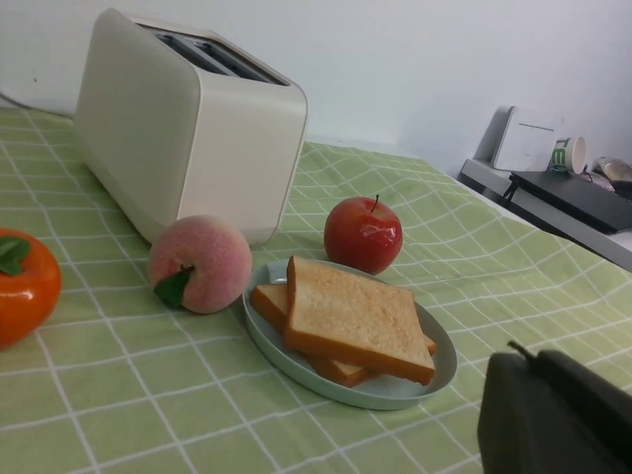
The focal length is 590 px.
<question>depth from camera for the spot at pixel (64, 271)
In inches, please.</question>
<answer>It's 17.2 in away.</answer>
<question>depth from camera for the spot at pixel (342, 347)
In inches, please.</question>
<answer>It's 16.3 in away.</answer>
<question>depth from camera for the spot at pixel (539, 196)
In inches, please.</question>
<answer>It's 48.9 in away.</answer>
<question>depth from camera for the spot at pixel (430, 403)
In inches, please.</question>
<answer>It's 17.5 in away.</answer>
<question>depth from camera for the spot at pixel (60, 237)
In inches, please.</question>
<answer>It's 18.7 in away.</answer>
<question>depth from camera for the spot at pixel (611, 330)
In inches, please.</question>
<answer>It's 27.5 in away.</answer>
